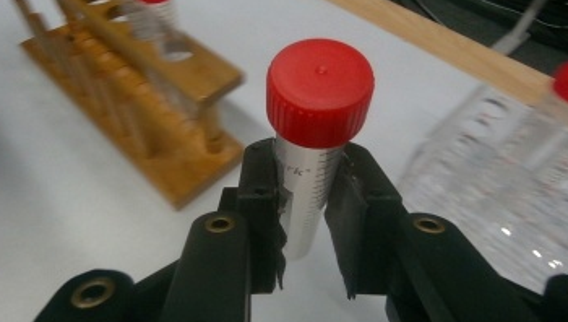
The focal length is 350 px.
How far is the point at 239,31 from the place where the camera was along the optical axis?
37.9cm

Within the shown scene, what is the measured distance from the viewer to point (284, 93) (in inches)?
2.54

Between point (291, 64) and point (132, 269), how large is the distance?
20.0cm

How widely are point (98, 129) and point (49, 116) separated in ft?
0.163

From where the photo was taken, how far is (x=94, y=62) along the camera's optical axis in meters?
0.309

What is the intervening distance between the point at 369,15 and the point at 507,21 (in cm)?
152.8

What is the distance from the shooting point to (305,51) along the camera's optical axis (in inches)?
2.74

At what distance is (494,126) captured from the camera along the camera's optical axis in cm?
22.2

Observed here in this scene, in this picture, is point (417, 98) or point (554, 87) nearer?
point (554, 87)

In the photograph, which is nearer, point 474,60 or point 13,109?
point 13,109

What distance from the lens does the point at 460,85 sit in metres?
0.351

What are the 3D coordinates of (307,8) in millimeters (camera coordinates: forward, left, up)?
(414, -28, 180)

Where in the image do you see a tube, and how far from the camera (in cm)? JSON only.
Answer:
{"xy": [314, 169], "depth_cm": 8.0}

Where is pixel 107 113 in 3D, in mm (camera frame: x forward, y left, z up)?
(272, 139, 38)

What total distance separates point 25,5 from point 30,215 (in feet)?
0.534

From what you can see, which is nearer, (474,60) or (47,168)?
(47,168)

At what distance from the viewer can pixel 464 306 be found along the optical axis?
5.3 centimetres

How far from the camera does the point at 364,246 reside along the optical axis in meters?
0.078
